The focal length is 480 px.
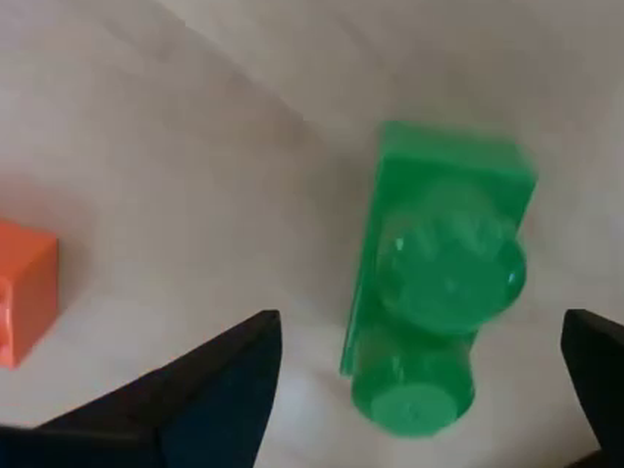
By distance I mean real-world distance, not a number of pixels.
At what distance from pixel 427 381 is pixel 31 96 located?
0.357ft

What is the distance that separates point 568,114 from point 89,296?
141 mm

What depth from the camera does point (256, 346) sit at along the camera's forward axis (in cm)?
9.0

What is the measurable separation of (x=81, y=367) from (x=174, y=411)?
0.408 ft

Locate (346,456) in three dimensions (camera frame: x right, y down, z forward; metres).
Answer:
(0.013, 0.085, 0.177)

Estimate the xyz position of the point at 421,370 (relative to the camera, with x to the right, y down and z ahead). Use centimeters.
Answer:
(2.2, 2.7, 9.2)

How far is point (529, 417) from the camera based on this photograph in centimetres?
15.1

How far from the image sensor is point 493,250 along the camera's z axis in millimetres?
81

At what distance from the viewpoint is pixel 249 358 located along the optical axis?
3.44 inches

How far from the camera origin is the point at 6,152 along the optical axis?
0.421 ft

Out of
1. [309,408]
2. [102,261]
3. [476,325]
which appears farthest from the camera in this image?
[309,408]

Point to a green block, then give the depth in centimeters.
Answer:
(436, 274), 8.3 centimeters

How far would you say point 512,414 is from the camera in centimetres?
15.1

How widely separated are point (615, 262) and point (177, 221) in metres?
0.12

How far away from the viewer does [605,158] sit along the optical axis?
10.2 cm

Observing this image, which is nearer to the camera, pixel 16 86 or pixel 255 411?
pixel 255 411

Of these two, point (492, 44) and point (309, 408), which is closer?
point (492, 44)

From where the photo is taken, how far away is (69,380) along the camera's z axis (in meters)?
0.18
